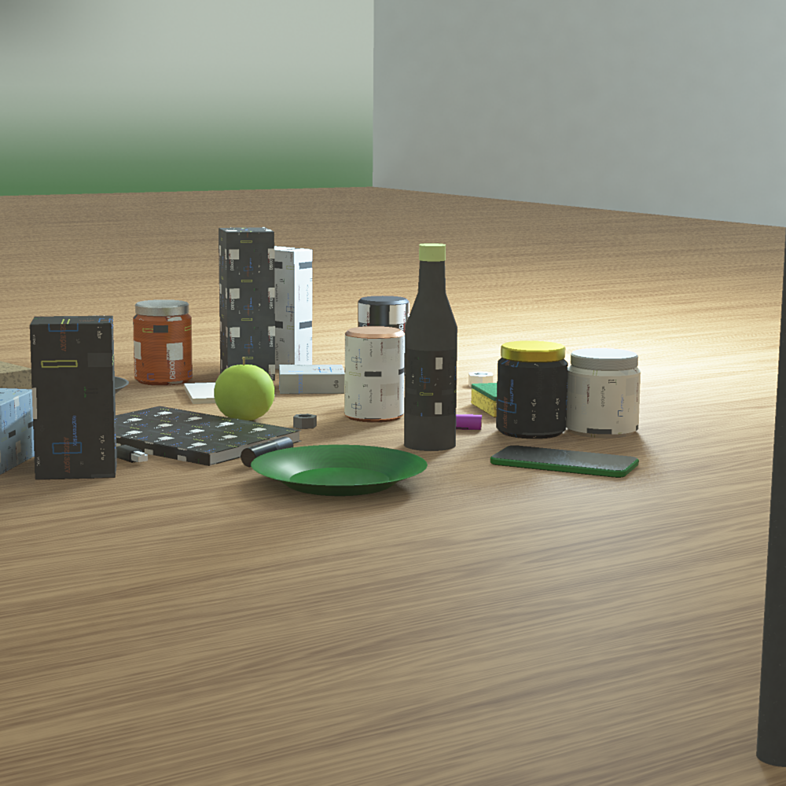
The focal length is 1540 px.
Where along the depth axis is the nut at (305, 421), counting from the camera? No need to be exact. Don't use digits. one hundred eighty-five centimetres
Out of the jar at (531, 390) and the box at (247, 298), which one is the farther away? the box
What's the front-to-back distance from the point at (168, 615) to the point at (585, 413), relative to the camera? No need to be exact. Don't use digits. sixty-three centimetres
Which is nearer to us in this shot, the point at (294, 619) or the bottle at (431, 359)? the point at (294, 619)
Length of the straight line joining the bottle at (431, 359) and the jar at (531, 390)? No need to be exact. Don't use digits. fourteen centimetres
Any idea how far the box at (247, 298) is from the nut at (305, 421)? No need to be exact. Don't use digits. thirty-five centimetres
how far away is the point at (101, 759) from the camera in this shot
No need to be exact. Don't use digits. ninety-two centimetres
Tell me the distance between the camera and the point at (261, 400). No need to be exact. Don't use digits. one hundred eighty-seven centimetres
